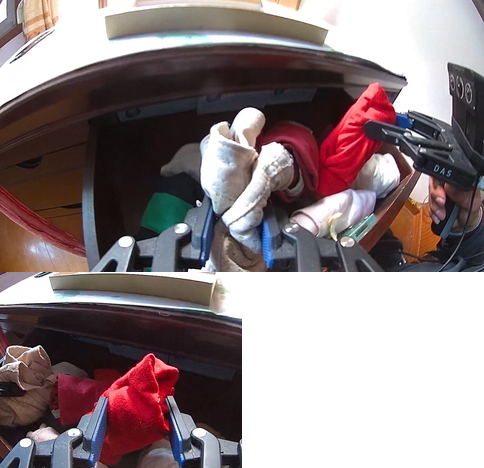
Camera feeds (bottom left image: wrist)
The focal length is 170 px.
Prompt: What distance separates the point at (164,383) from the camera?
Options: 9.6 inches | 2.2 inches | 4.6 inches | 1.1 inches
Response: 4.6 inches

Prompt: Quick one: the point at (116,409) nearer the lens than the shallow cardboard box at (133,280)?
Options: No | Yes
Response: Yes

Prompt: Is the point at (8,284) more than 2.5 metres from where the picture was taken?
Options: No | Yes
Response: No

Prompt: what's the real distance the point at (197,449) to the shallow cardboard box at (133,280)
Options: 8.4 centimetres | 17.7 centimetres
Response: 17.7 centimetres

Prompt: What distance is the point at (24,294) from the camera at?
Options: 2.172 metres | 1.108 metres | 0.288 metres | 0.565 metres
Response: 0.288 metres

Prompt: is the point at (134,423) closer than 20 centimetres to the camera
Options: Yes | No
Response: Yes

